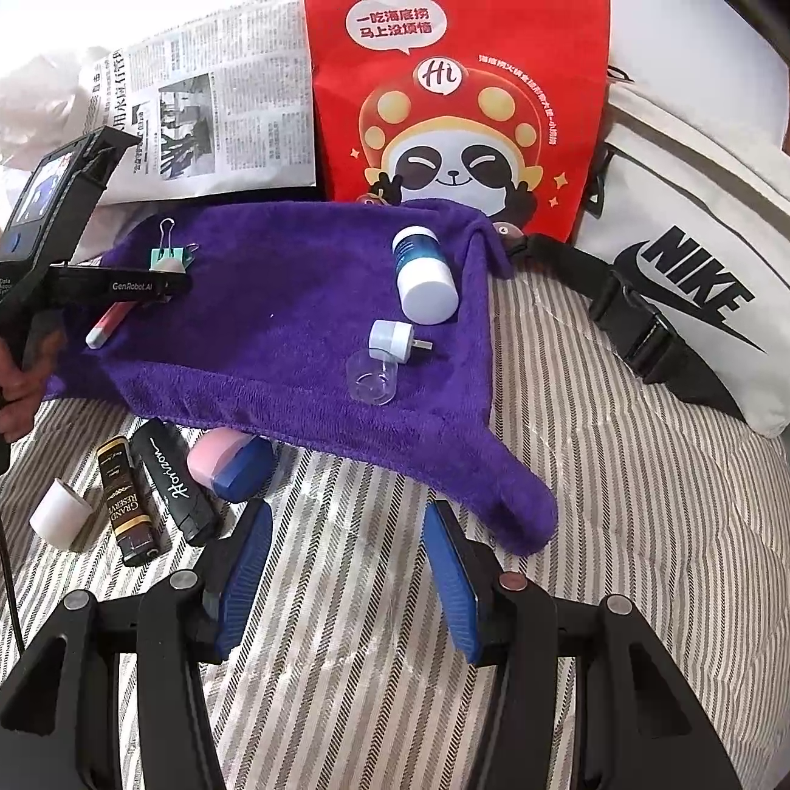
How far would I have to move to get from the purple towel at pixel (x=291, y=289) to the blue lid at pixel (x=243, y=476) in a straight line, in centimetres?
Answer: 15.6 cm
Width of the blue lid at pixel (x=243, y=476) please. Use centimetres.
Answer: 1.9 cm
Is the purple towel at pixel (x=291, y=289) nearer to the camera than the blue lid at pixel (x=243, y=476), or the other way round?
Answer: The blue lid
